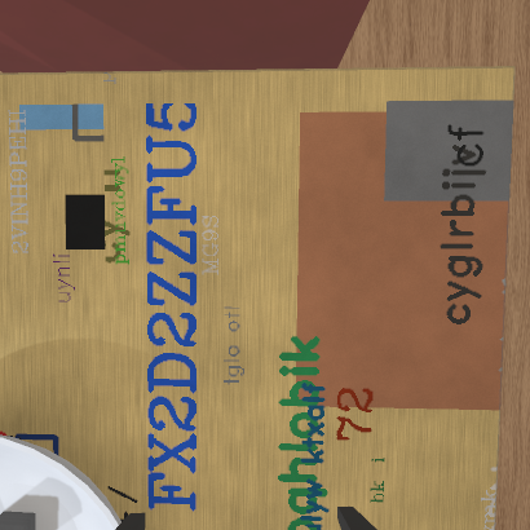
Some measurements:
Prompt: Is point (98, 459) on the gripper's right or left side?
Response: left

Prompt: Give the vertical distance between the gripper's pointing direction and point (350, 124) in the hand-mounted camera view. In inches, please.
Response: 6.4in up

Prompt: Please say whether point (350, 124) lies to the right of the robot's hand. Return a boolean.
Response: true

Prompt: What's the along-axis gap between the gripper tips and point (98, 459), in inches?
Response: ~4.4in

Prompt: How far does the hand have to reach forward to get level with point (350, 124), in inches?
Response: ~4.0in

